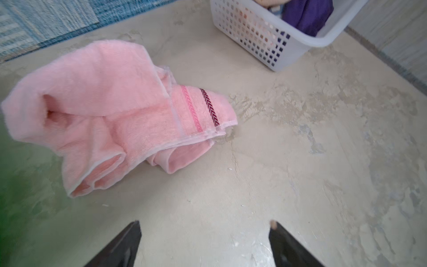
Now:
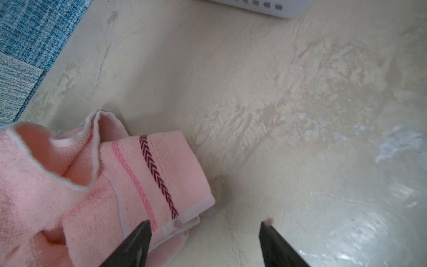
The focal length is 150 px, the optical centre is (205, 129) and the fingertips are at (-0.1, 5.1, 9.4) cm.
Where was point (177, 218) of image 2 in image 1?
[218, 126]
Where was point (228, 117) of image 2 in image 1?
[240, 100]
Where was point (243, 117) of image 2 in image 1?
[247, 102]
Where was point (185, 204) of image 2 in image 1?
[224, 120]
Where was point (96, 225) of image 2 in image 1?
[156, 123]
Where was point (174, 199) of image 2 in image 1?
[218, 117]
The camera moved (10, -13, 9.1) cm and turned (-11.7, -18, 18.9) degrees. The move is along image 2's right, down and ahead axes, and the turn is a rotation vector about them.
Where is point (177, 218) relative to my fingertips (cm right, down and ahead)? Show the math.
In image 1: (218, 126)
Lens distortion: small
With the camera's turn undone = (218, 126) rotated by (11.7, 18, -18.9) degrees = (262, 81)
Parallax in y = 81 - 218 = -137 px
Pixels from centre = 81 - 129 = -48 px
Depth = (focal length × move down - pixels from centre × move ahead) / parallax = (150 × (-13) - (-48) × 9.1) / (-137) = (-1950 - (-436.8)) / (-137) = -1513.2 / (-137) = 11.0 cm
Right of the camera ≈ -2.0 cm
Down from the camera ≈ 6.1 cm
Offset = (right, down, depth) - fingertips = (-2.0, 6.1, 11.0) - (-0.1, 5.1, 9.4) = (-1.9, 1.0, 1.6) cm
Between the fingers? maybe
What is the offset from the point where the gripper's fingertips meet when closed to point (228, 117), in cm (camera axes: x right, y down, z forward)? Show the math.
In image 1: (240, 100)
Lens distortion: small
With the camera's turn undone = (240, 100) rotated by (11.7, 18, -18.9) degrees = (280, 40)
Parallax in y = 40 - 117 = -77 px
Pixels from centre = 40 - 129 = -89 px
Depth = (focal length × move down - pixels from centre × move ahead) / parallax = (150 × (-13) - (-89) × 9.1) / (-77) = (-1950 - (-809.9)) / (-77) = -1140.1 / (-77) = 14.8 cm
Right of the camera = (x - centre x) × depth / focal length = (228 - 205) × 14.8 / 150 = 2.3 cm
Down from the camera = (y - centre y) × depth / focal length = (117 - 129) × 14.8 / 150 = -1.2 cm
Offset = (right, down, depth) - fingertips = (2.3, -1.2, 14.8) - (-0.1, 5.1, 9.4) = (2.4, -6.3, 5.4) cm
Between the fingers? no
